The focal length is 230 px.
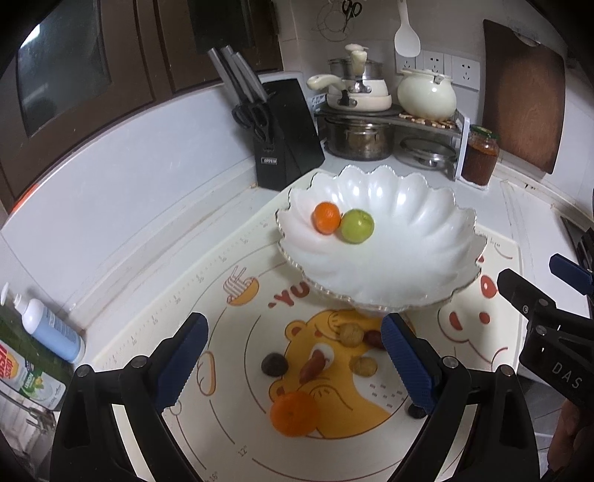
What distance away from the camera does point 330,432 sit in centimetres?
16.6

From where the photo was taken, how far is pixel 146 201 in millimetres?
342

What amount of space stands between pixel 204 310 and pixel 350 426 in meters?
0.23

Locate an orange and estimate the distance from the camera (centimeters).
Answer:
(293, 413), 15.9 centimeters

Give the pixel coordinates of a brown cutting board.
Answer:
[523,96]

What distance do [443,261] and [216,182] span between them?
44.6cm

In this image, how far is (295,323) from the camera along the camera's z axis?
10.31 inches

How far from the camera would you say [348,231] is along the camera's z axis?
308 millimetres

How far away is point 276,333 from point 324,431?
0.413ft

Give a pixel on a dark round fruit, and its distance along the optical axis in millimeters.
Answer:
(274,364), 208 millimeters

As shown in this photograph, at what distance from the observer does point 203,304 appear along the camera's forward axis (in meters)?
0.30

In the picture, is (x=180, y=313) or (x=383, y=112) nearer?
(x=180, y=313)

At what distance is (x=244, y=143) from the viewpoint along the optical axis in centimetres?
47.1

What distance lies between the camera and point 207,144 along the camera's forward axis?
15.65 inches

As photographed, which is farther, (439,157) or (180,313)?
(439,157)

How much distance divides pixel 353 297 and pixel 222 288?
0.18 metres

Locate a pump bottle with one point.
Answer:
(48, 329)

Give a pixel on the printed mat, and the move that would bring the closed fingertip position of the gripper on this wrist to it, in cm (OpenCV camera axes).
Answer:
[155, 333], offset (-19.7, 8.1, 13.6)

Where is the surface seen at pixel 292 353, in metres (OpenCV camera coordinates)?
(-0.002, 0.112, 0.235)

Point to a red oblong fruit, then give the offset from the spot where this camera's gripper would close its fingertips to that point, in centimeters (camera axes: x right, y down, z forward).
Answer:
[313,366], offset (1.9, 7.9, 7.6)

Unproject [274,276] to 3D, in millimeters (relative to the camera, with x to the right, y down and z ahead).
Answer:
(-28, 34, 317)

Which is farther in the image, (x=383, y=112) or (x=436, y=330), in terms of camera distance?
(x=383, y=112)

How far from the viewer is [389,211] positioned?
36.7 centimetres
